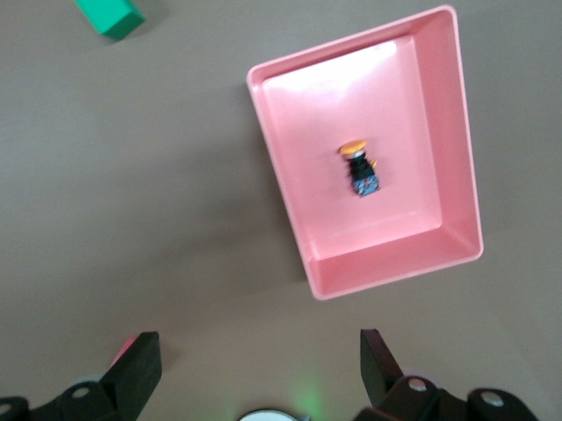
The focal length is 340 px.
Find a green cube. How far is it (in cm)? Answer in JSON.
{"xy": [114, 17], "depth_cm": 41.1}
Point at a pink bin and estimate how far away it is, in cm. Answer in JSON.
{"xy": [385, 85], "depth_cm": 48.5}
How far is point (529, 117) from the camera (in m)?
0.498
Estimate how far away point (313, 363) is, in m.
0.644
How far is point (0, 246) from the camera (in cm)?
55.8
